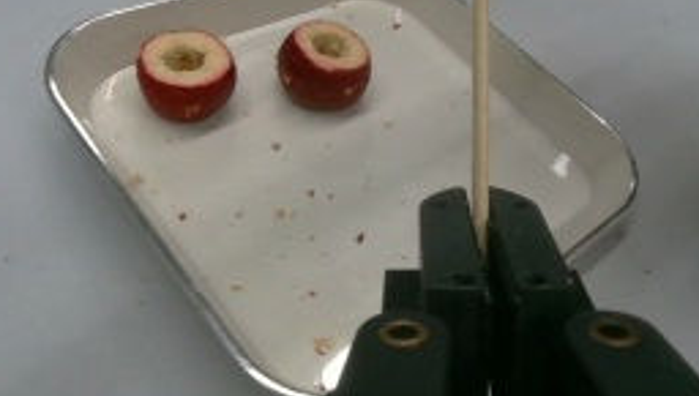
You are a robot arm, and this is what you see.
Operator: Please tell me whether point (479, 293) or point (678, 279) is farther from the camera. Reply in plain English.
Robot: That would be point (678, 279).
Operator: Please give distance of point (277, 241) from point (678, 279). Reply in plain English.
Robot: About 13.4 centimetres.
Operator: I want to know how far point (290, 375) is from the camera. Reply in plain English.
Robot: Somewhere near 15.0 centimetres.
Operator: is the camera less than 30 centimetres away from point (146, 102)
Write 1 for yes and 0 for no.
Robot: 1
